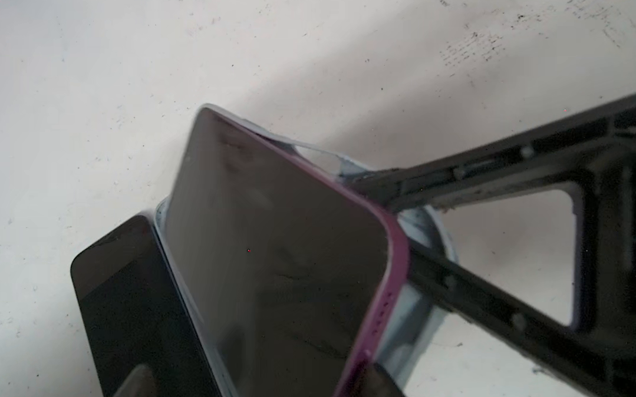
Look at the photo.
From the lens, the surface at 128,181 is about 0.318 m away.
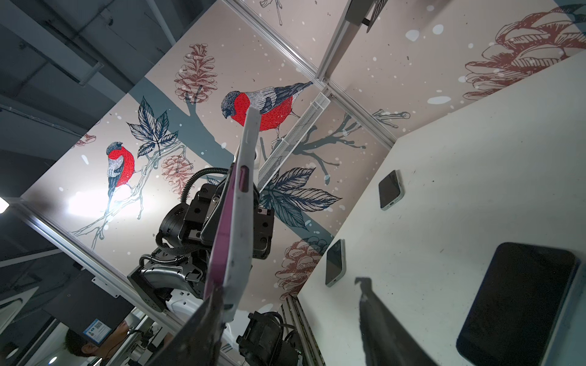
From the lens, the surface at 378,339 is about 0.073 m away.
